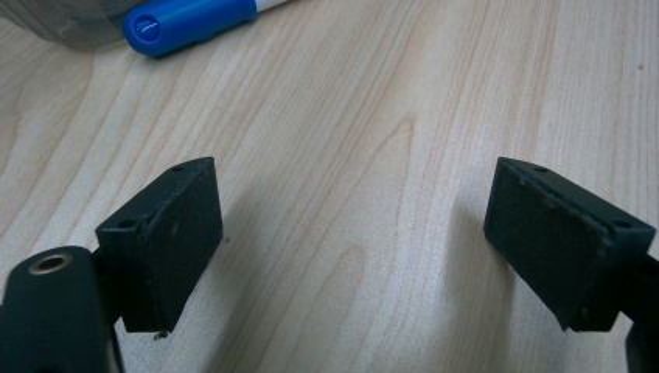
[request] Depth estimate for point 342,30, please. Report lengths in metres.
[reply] 0.132 m
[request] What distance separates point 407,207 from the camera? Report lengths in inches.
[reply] 4.1 in
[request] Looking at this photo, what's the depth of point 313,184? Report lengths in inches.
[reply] 4.2 in
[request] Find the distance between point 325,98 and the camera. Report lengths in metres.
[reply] 0.119 m
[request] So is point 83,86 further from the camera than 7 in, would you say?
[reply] No
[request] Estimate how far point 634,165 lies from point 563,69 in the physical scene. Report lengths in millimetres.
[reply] 42 mm
